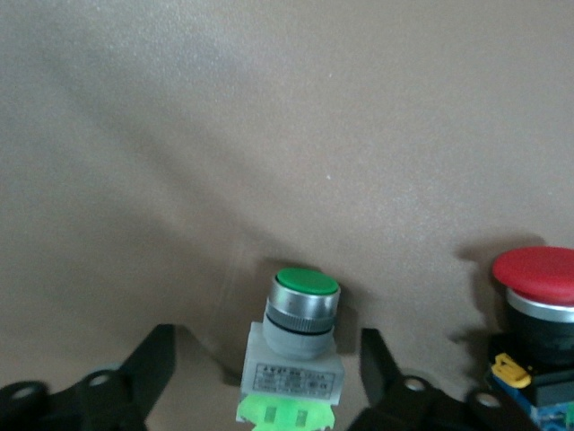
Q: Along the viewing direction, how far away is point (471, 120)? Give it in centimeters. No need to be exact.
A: 14
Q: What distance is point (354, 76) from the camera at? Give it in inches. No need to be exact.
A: 5
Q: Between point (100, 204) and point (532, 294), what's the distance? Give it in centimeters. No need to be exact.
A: 17
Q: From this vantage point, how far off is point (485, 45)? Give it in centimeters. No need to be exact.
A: 13
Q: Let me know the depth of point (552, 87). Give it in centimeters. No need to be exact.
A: 14
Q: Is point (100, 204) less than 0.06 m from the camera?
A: no
